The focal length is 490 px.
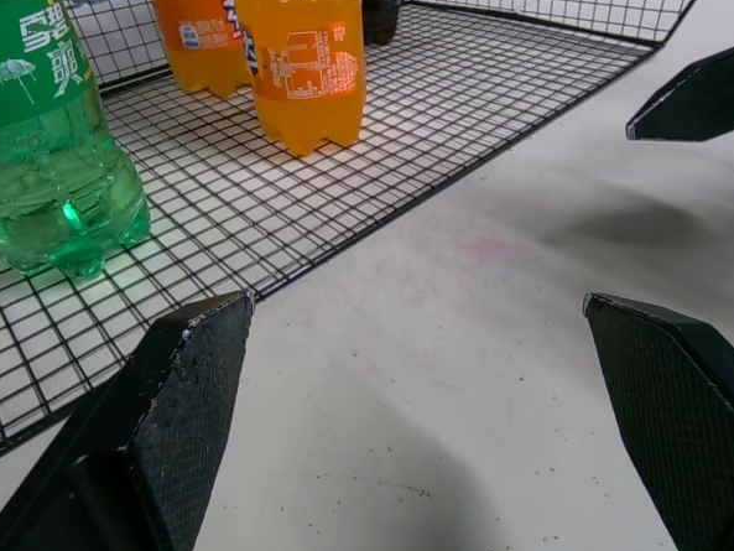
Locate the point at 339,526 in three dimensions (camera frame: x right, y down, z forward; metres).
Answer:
(-0.007, 0.063, 0.121)

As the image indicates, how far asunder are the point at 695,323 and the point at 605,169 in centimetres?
19.2

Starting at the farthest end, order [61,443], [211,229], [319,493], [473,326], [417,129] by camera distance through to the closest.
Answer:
[417,129], [211,229], [473,326], [319,493], [61,443]

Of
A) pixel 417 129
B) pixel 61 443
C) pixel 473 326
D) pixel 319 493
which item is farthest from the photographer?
pixel 417 129

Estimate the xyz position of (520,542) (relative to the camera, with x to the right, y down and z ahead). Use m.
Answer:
(0.037, 0.064, 0.116)

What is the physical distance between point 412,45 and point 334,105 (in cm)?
18.7

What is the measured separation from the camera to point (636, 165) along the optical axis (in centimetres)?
24.2

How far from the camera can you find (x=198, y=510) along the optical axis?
0.074 m

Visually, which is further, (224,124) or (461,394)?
(224,124)

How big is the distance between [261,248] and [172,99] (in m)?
0.192

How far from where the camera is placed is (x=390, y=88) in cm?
33.3

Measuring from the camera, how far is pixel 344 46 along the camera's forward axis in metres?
0.233

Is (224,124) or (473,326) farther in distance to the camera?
(224,124)

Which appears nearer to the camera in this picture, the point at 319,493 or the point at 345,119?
the point at 319,493

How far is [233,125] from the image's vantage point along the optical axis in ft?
0.995

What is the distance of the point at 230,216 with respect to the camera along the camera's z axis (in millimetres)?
230

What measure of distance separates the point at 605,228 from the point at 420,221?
0.261ft

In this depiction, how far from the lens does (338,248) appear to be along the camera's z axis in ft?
0.675

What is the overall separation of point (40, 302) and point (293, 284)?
10.1 centimetres

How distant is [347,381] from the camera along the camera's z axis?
15.4 centimetres

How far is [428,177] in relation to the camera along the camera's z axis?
0.244 meters

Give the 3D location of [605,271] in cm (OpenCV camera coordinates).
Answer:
(9.2, -0.1, 18.6)
